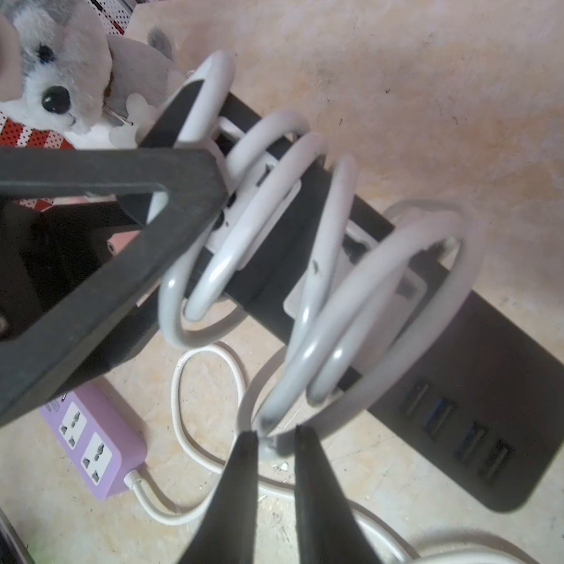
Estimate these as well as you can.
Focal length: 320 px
The black power strip at pixel (503, 390), left or right of the fingertips, and how much? Give it in cm. Just the number. Positive means right.
7.1
Estimate how much forward motion is left before the fingertips draw even with the black power strip at pixel (503, 390). Give it in cm. Just the number.
1.1
Tell me the up/down offset of the black power strip at pixel (503, 390) relative to the end effector's line of sight in the wrist image. Give it in cm. Just the number. Positive means down.
-1.5
